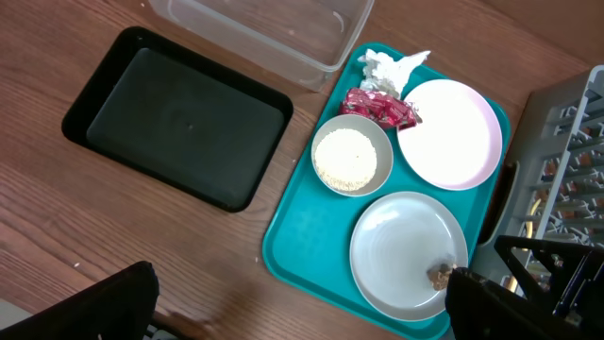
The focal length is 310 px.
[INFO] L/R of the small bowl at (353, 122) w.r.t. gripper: Right.
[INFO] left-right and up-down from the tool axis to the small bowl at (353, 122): Right: 3.0 inches, then down: 2.5 inches.
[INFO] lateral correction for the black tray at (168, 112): Left.
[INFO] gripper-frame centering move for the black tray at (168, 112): Left: 7.9 inches, then down: 2.0 inches.
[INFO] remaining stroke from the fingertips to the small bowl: 14.7 inches.
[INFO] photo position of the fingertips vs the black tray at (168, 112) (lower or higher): Lower.
